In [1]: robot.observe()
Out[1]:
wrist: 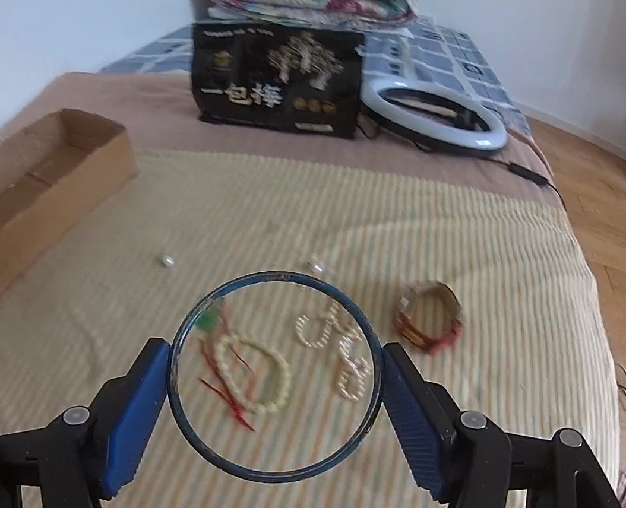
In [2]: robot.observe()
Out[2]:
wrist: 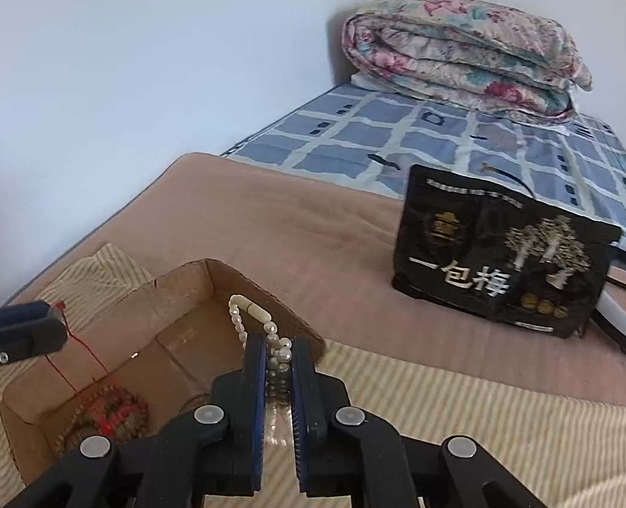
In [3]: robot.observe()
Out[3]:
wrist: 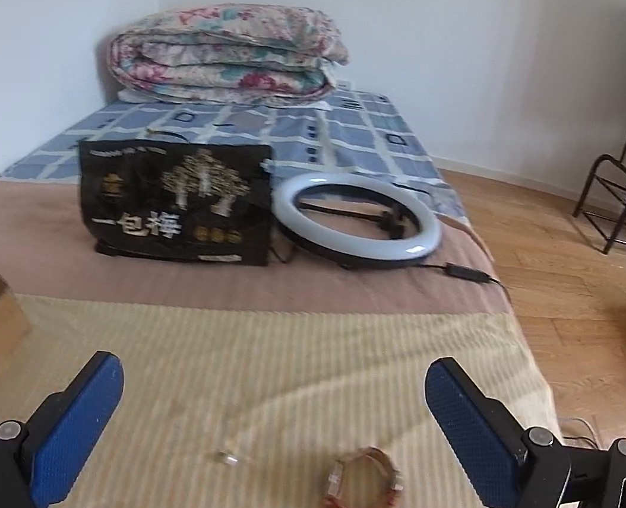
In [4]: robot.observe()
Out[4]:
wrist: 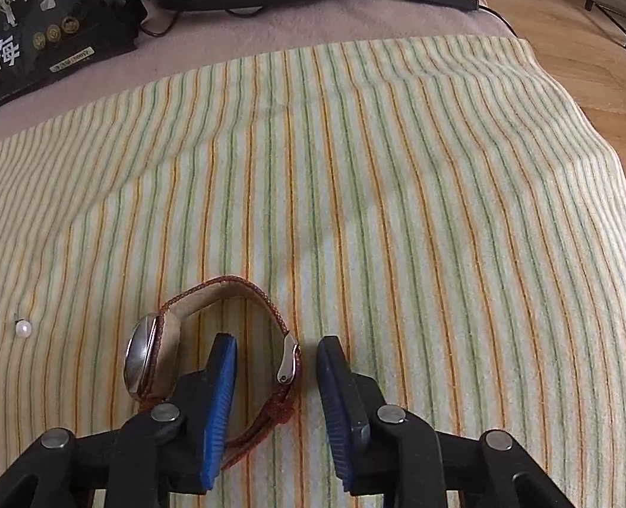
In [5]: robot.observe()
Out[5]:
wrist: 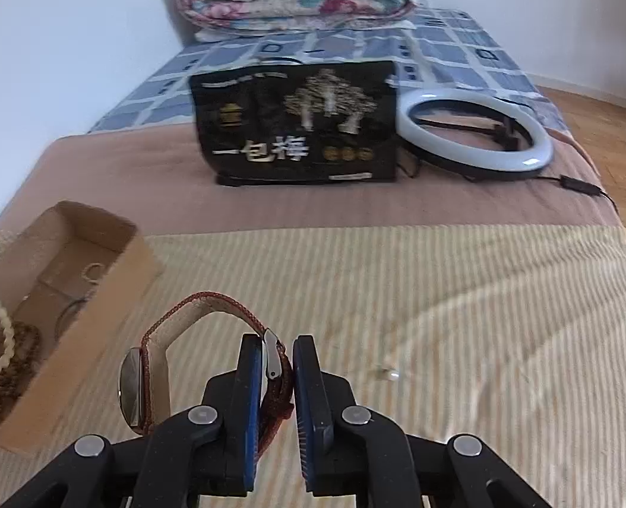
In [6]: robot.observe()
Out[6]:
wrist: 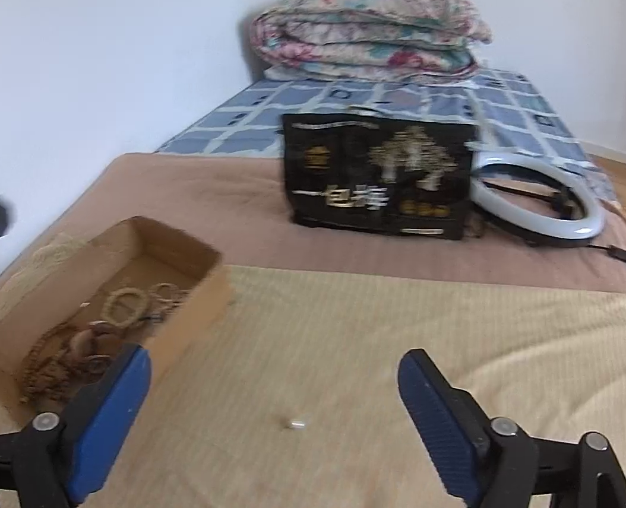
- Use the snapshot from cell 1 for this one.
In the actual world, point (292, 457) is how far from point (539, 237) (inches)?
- 14.1 in
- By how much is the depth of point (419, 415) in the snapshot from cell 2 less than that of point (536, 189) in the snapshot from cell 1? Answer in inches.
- 6.4 in
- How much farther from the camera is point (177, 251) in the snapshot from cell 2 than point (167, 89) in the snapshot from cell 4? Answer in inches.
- 10.0 in
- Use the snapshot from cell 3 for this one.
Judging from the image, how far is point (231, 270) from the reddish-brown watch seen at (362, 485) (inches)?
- 11.1 in
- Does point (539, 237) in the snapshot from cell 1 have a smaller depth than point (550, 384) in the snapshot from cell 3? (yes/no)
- yes
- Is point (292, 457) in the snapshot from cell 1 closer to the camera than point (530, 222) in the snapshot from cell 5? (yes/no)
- yes
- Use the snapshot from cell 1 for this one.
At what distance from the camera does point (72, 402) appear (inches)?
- 8.4 in
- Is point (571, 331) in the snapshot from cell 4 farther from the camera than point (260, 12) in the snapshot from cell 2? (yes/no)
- no
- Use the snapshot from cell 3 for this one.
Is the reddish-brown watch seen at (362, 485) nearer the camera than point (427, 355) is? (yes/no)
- yes
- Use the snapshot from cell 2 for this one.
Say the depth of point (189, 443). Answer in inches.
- 2.5 in
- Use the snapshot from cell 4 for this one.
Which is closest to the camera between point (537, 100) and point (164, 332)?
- point (164, 332)
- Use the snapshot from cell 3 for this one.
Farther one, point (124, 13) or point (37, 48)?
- point (124, 13)
